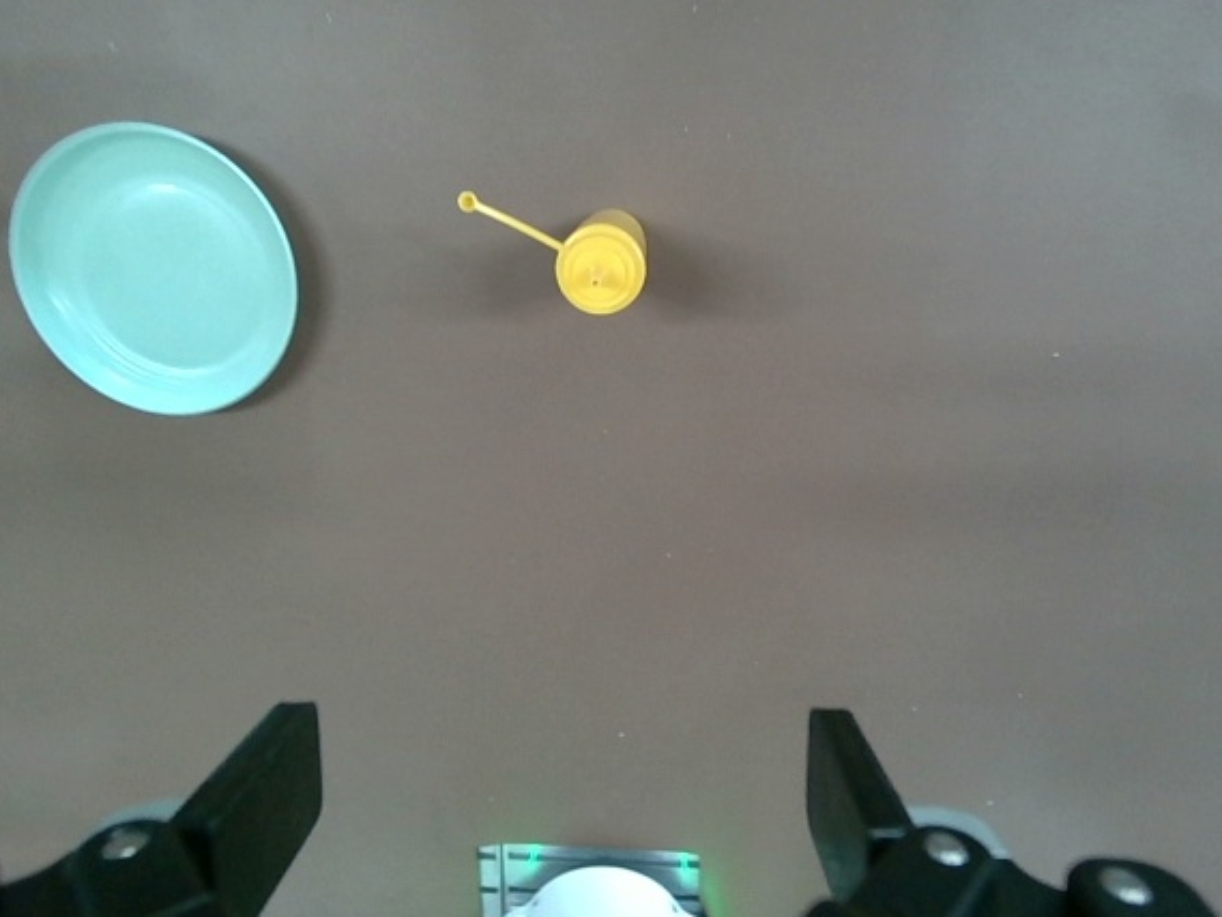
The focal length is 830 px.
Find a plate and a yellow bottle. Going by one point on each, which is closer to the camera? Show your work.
Plate: at (151, 250), depth ≈ 58.7 cm
Yellow bottle: at (600, 269), depth ≈ 44.6 cm
Depths: 44.6 < 58.7
Closer: yellow bottle
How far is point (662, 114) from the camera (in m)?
0.56
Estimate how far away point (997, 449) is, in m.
0.61
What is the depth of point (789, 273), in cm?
58.3
